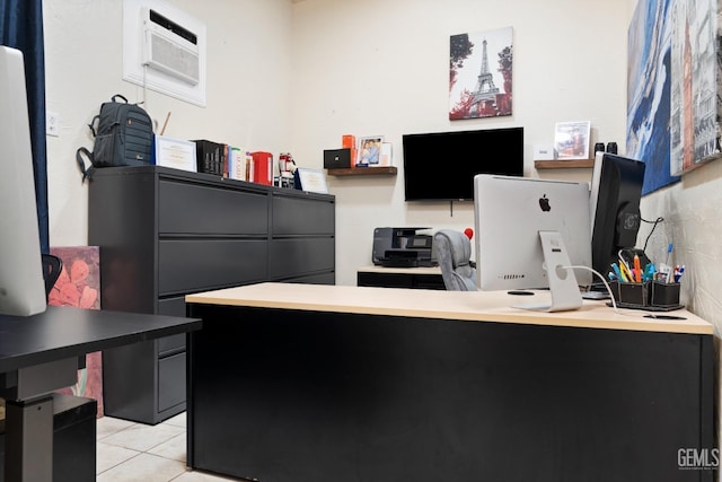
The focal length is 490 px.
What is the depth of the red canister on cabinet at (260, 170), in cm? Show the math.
Edges: (262, 151), (262, 184)
True size ≈ 26.3 cm
Apparent size = 184 - 151 = 33 px
Depth = focal length * true size / apparent size = 490 * 26.3 / 33 = 390.5 cm
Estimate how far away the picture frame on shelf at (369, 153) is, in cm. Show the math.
Edges: (370, 137), (370, 165)
True size ≈ 26.2 cm
Apparent size = 165 - 137 = 28 px
Depth = focal length * true size / apparent size = 490 * 26.2 / 28 = 458.5 cm
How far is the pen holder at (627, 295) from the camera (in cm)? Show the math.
Edges: (612, 293), (650, 294)
True size ≈ 13.3 cm
Apparent size = sqrt((650 - 612)^2 + (294 - 293)^2) = 38 px
Depth = focal length * true size / apparent size = 490 * 13.3 / 38 = 171.5 cm
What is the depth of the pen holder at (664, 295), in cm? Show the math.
Edges: (651, 294), (680, 294)
True size ≈ 9.8 cm
Apparent size = 680 - 651 = 29 px
Depth = focal length * true size / apparent size = 490 * 9.8 / 29 = 165.6 cm
